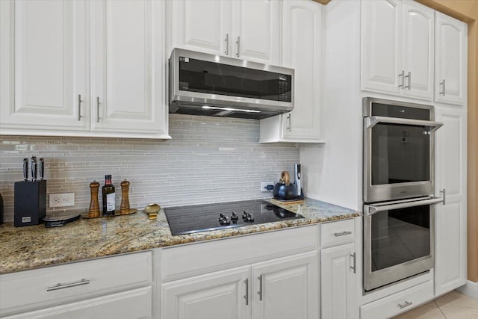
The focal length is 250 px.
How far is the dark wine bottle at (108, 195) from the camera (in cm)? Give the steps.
Endpoints: (108, 174), (108, 216)
Physical size ≈ 26.1 cm
Apparent size = 216 - 174 = 42 px
Distance = focal length * physical size / apparent size = 250 * 26.1 / 42 = 155.4 cm
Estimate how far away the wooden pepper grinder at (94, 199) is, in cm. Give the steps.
Endpoints: (94, 180), (94, 218)
Physical size ≈ 22.9 cm
Apparent size = 218 - 180 = 38 px
Distance = focal length * physical size / apparent size = 250 * 22.9 / 38 = 150.7 cm
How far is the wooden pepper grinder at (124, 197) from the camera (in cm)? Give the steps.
Endpoints: (125, 179), (125, 215)
Physical size ≈ 22.8 cm
Apparent size = 215 - 179 = 36 px
Distance = focal length * physical size / apparent size = 250 * 22.8 / 36 = 158.3 cm
